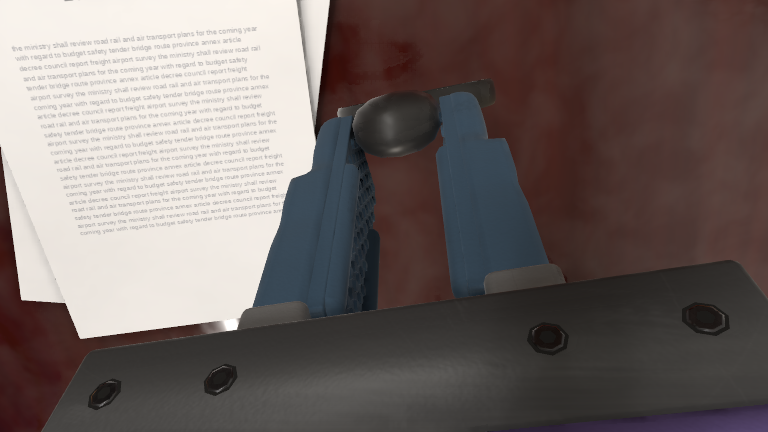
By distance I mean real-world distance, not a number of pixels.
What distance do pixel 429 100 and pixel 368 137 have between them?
0.77 inches

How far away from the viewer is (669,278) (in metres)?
0.062

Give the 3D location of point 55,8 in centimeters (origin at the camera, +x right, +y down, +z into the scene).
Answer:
(-20.2, -12.8, 30.4)

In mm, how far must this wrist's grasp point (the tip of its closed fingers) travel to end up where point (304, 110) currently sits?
211

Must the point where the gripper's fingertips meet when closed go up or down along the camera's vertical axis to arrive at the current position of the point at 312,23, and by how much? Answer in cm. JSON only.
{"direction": "up", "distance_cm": 10.7}

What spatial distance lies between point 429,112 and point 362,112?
1.8 cm

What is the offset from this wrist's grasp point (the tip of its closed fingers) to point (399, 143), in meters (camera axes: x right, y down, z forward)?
(-0.002, 0.003, -0.026)

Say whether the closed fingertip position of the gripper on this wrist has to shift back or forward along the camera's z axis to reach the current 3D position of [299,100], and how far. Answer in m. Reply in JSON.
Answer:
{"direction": "forward", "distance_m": 0.192}

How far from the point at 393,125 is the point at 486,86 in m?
0.131

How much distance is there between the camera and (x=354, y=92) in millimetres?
359

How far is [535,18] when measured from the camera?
353 mm

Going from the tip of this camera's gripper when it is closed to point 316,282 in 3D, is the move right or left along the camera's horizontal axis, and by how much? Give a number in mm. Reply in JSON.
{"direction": "left", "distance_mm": 19}

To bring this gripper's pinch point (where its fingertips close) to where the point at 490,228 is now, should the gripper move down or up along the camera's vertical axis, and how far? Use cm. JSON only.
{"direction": "down", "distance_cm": 2.4}

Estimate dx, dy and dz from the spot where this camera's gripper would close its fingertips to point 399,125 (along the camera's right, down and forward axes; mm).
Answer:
(-3, -1, -28)

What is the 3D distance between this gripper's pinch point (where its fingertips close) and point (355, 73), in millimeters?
219

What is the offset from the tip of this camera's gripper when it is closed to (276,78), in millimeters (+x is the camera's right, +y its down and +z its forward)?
(-80, -72, 184)

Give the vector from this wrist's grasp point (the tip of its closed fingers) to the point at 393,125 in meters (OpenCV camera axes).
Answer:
(-0.004, -0.001, -0.027)

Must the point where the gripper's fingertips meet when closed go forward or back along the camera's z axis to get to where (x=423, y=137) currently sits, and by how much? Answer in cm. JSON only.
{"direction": "back", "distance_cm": 2.4}

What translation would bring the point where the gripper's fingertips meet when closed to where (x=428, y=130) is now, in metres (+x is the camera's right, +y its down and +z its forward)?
(0.005, -0.001, -0.024)

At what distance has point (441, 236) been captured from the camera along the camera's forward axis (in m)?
0.416
